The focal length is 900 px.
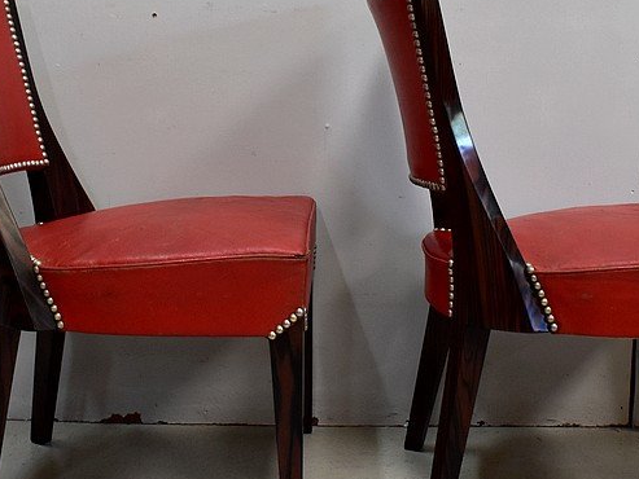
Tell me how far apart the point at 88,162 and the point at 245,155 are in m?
0.31

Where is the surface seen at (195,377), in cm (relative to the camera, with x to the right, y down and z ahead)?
(-26, 29, 188)

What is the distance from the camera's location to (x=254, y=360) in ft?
6.13

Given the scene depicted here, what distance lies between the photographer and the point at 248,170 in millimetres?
1809

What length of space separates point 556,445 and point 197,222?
0.86m

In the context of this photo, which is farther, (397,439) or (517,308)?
(397,439)

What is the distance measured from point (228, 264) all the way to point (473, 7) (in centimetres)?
78

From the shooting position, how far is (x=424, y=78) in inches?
50.2

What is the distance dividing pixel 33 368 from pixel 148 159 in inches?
20.3

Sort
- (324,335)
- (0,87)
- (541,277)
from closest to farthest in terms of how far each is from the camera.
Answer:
(541,277), (0,87), (324,335)

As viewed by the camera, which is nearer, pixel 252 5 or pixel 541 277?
pixel 541 277

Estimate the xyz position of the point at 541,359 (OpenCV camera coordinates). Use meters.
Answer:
(0.46, 0.25, 1.85)

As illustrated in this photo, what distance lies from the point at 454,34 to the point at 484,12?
7 centimetres

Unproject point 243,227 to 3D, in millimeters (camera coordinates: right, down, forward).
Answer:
(-115, -19, 1374)

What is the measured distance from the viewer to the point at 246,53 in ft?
5.82

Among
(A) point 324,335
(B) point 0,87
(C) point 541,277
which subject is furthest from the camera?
(A) point 324,335

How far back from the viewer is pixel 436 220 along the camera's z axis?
5.24 ft

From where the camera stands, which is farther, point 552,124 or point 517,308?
point 552,124

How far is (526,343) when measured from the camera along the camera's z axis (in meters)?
1.84

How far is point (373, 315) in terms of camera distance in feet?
6.06

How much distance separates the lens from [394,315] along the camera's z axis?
1.84 metres

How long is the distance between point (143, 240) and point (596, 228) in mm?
689

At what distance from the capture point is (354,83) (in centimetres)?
177
